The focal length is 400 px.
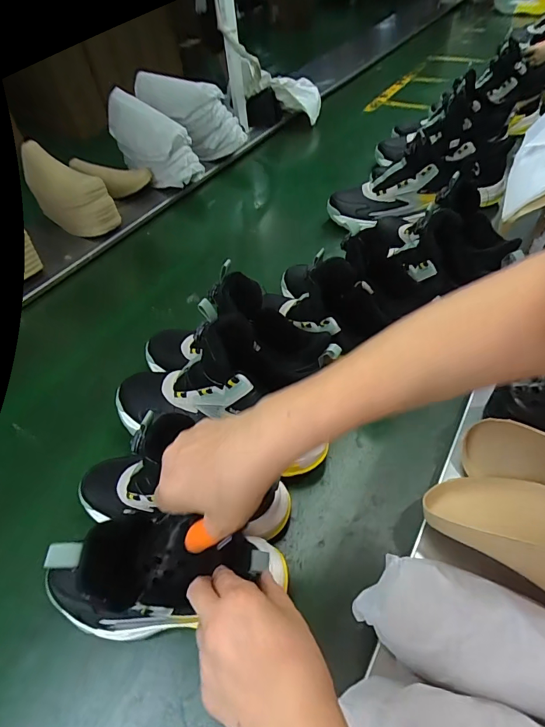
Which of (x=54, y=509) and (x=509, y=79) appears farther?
(x=509, y=79)

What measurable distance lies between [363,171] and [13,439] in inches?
43.78

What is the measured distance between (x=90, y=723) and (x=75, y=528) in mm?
192

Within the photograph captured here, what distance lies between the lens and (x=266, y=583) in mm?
311

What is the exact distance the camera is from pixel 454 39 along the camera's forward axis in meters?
1.74

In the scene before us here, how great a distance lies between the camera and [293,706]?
8.26 inches

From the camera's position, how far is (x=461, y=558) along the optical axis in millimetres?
420

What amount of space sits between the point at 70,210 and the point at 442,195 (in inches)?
28.38

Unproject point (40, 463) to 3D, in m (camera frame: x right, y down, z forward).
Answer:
(-0.344, 0.148, 0.588)

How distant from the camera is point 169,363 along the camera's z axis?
583 millimetres

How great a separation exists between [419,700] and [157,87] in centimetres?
125.0

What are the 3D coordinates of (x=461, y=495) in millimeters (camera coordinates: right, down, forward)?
(215, 150, 452)

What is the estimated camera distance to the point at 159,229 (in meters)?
0.92

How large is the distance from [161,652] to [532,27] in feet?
7.21

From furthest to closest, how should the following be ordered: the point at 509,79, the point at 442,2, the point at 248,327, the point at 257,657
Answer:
the point at 442,2, the point at 509,79, the point at 248,327, the point at 257,657

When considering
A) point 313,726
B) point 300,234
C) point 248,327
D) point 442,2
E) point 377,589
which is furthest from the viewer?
point 442,2

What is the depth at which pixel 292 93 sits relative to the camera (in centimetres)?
125.0

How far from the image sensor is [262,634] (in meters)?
0.24

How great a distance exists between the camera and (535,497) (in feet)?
1.41

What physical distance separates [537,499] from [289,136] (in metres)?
1.03

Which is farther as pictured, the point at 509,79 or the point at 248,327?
the point at 509,79

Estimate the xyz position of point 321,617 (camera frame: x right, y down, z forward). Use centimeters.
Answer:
(5.1, 26.5, 41.5)

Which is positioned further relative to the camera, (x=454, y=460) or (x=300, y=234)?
(x=300, y=234)
